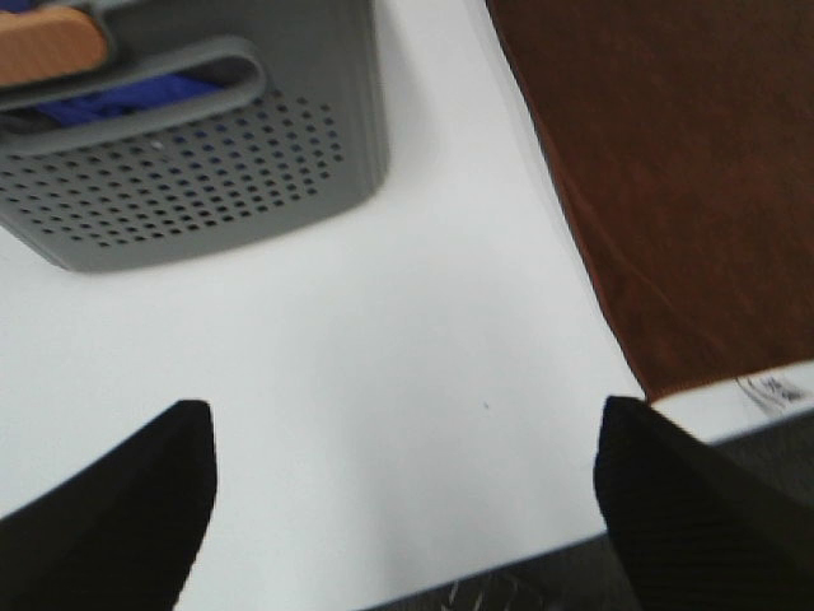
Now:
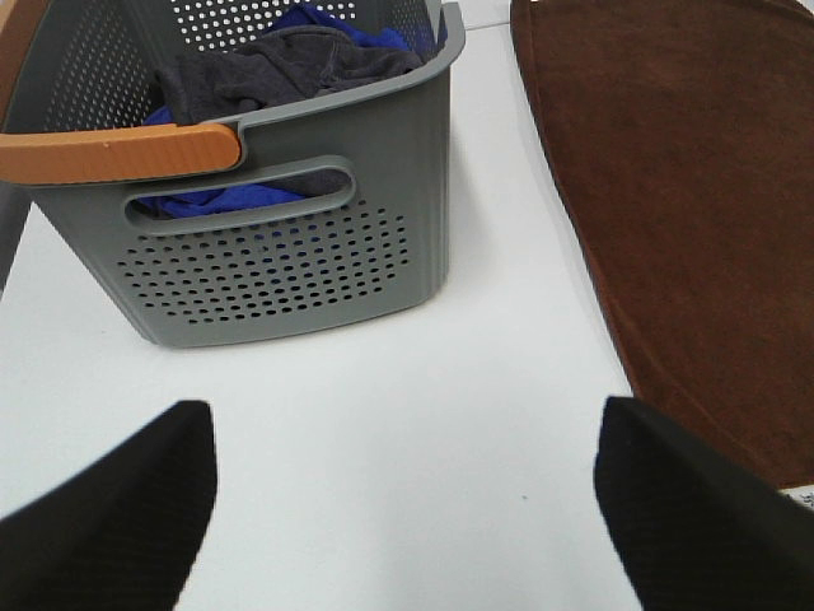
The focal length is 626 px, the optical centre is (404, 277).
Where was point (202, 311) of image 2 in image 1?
[112, 232]
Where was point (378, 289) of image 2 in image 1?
[312, 192]
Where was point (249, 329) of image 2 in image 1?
[172, 247]
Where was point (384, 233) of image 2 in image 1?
[309, 128]
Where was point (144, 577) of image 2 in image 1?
on the gripper
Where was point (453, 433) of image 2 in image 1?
[406, 341]
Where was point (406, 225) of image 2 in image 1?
[334, 117]
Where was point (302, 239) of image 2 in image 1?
[211, 144]
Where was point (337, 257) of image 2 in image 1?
[258, 160]
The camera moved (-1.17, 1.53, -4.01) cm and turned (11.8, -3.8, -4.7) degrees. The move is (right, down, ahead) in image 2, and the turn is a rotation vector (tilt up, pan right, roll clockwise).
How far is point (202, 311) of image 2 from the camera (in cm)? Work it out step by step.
Match in image 1: (112, 232)
Lens distortion: small
With the camera's turn undone = (112, 232) rotated by (-11.8, 3.8, 4.7) degrees = (160, 339)
Shift in x = 160 - 202 = -42 px
Pixels from centre = 160 - 404 = -244 px
Depth = (focal length * move right - pixels from centre * move ahead) / shift = (626 * (-1.17) - (-244) * (-4.01)) / (-42) = (-732.42 - 978.44) / (-42) = -1710.86 / (-42) = 40.7 cm
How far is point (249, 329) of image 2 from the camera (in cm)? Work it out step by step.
Match in image 1: (172, 247)
Lens distortion: small
With the camera's turn undone = (172, 247) rotated by (-11.8, 3.8, 4.7) degrees = (214, 359)
Shift in x = 214 - 249 = -35 px
Pixels from centre = 214 - 404 = -190 px
Depth = (focal length * move right - pixels from centre * move ahead) / shift = (626 * (-1.17) - (-190) * (-4.01)) / (-35) = (-732.42 - 761.9) / (-35) = -1494.32 / (-35) = 42.7 cm
